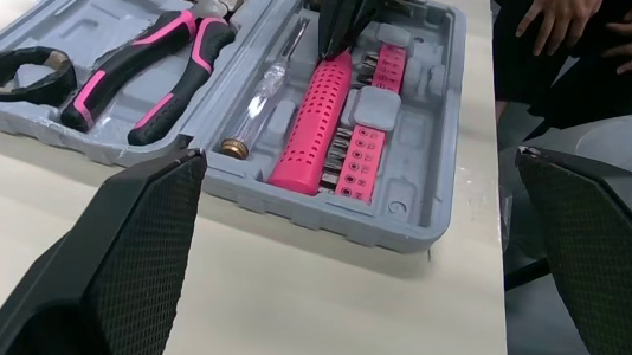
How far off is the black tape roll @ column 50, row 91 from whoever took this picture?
About 23.4 centimetres.
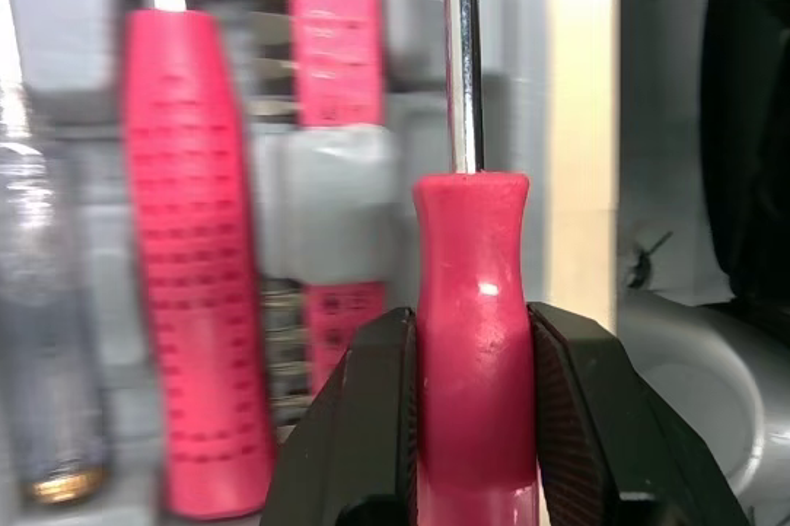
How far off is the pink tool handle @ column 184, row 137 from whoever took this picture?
About 12.1 centimetres.
